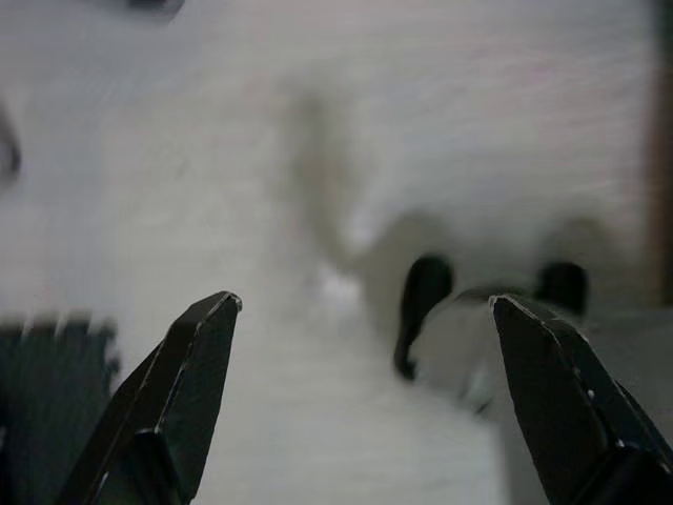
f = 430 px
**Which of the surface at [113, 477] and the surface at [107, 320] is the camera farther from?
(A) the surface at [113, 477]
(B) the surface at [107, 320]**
B

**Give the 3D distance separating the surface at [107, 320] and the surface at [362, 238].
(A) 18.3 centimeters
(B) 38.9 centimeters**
B

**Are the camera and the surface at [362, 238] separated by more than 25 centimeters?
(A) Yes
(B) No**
A

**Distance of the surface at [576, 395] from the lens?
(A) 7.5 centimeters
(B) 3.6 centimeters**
A

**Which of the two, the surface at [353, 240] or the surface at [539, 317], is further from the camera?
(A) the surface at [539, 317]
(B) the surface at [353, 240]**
B

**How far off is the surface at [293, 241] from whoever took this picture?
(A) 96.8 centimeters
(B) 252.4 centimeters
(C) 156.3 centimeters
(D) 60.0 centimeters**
D

